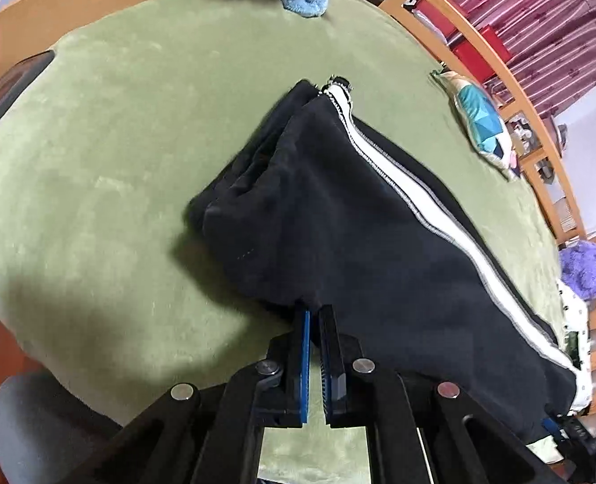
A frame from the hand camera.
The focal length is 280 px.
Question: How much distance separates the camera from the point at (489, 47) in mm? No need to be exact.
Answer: roughly 657 mm

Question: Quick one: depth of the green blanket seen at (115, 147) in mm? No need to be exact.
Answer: roughly 130 mm

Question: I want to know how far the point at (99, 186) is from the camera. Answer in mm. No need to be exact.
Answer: roughly 119 mm

